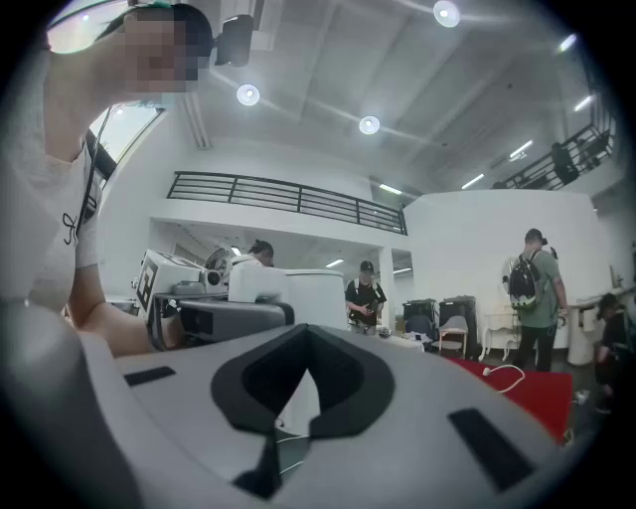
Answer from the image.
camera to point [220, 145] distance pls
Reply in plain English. Relative to the camera, point [220, 145] sits at a depth of 294 centimeters.
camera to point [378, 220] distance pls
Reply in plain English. Relative to the camera, point [378, 220] sits at a depth of 367 centimeters.
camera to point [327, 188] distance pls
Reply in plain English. Relative to the camera, point [327, 188] sits at a depth of 345 centimeters.
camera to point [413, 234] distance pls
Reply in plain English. Relative to the camera, point [413, 234] sits at a depth of 340 centimeters.
